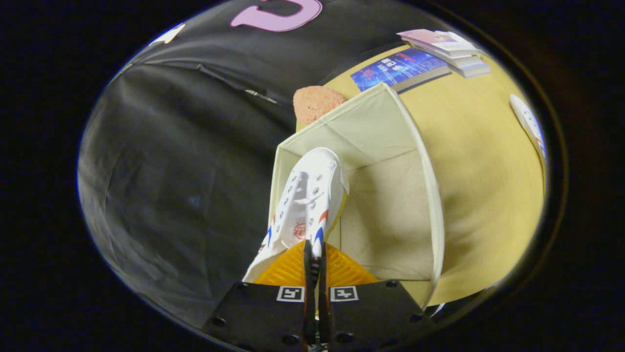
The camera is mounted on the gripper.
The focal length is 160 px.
The open storage box at column 390, row 195 is how far from the camera?
27.4 centimeters
Could you figure out which of the spot at column 370, row 77 and the spot at column 237, row 106 is farther away?
The spot at column 237, row 106
camera to the spot at column 204, row 156 distance pls
41.6 centimeters
i need the depth for the spot at column 237, row 218
44.7 centimeters
How far away from the viewer does the spot at column 278, row 185 sit?
22.3 centimeters
How far from the camera would you say the spot at column 279, row 291 is?
6.2 centimeters
how far between the open storage box at column 390, row 195 and the spot at column 237, row 218
43.7 centimeters
How far does the spot at column 387, row 269 lie from the point of view of this shot?
23.7 centimeters
